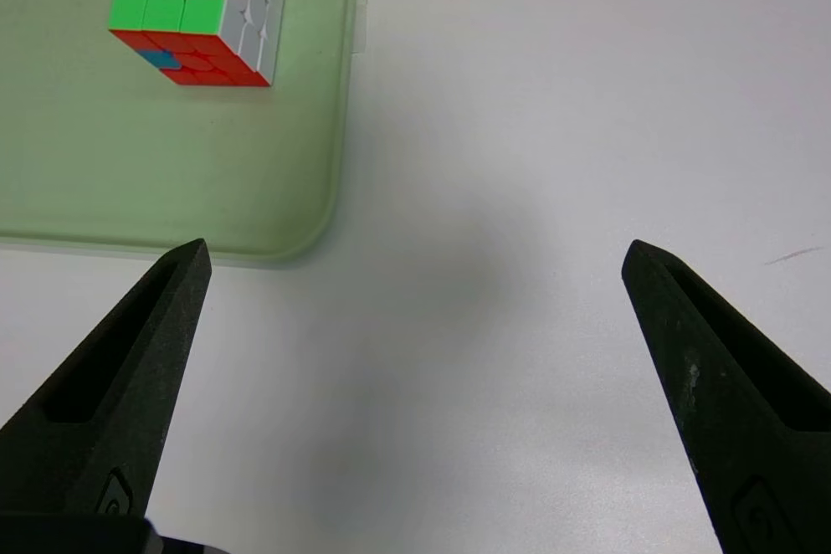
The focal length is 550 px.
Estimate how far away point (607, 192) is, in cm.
24.1
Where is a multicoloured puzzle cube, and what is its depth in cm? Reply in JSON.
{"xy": [197, 24], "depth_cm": 22.6}
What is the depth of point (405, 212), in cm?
25.9
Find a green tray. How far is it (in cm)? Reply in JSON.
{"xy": [15, 135], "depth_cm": 31.1}
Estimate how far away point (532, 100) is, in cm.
25.1
